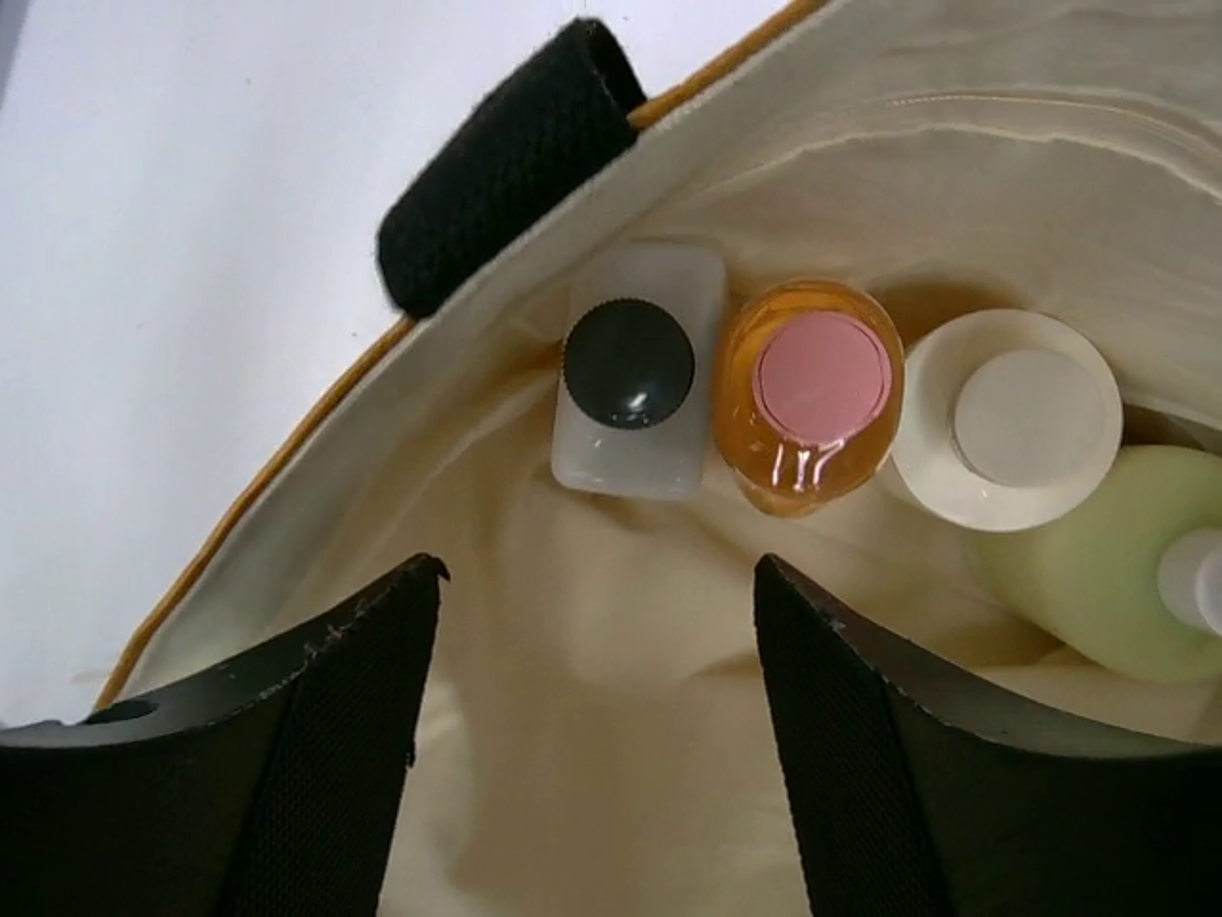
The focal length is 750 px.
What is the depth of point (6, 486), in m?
0.45
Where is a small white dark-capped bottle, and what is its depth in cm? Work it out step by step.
Pixel: (631, 375)
Edges: (623, 496), (654, 242)
Apparent size = √((654 − 623)² + (496 − 242)²) = 256 px
True size ≈ 7.3 cm
Distance from the camera = focal length × true size ÷ apparent size = 750 × 7.3 ÷ 256 = 21.4 cm
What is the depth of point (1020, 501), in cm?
22.6
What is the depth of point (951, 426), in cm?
21.2
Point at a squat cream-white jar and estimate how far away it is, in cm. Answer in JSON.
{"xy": [1009, 421], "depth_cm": 20.6}
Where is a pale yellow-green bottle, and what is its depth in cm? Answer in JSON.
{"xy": [1127, 564], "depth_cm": 22.6}
